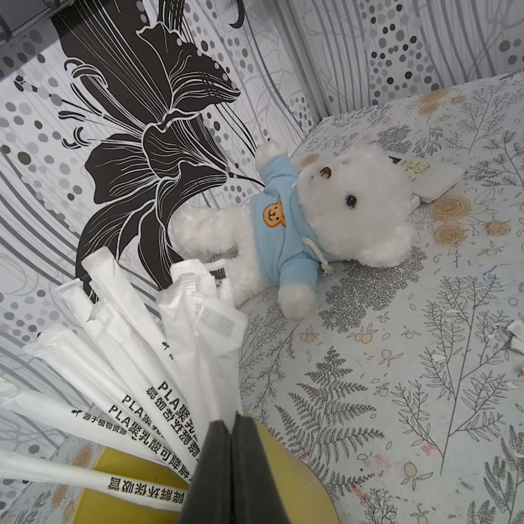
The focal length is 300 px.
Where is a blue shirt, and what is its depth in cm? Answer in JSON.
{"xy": [287, 260], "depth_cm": 35.3}
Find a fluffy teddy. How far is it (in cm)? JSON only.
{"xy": [322, 215], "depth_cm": 32.1}
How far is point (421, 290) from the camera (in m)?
0.301
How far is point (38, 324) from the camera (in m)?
0.452
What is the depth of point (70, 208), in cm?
45.5
